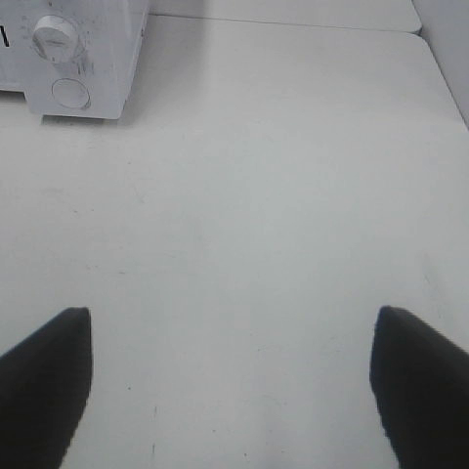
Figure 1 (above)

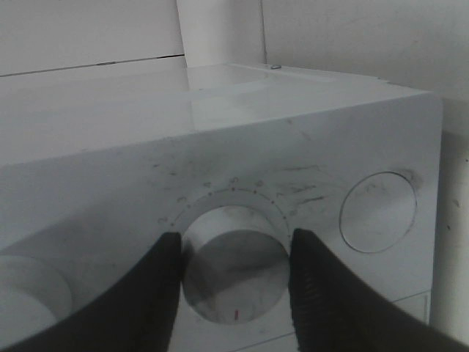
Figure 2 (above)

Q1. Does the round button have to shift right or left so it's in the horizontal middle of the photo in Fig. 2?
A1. left

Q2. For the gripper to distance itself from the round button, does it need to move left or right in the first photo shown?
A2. right

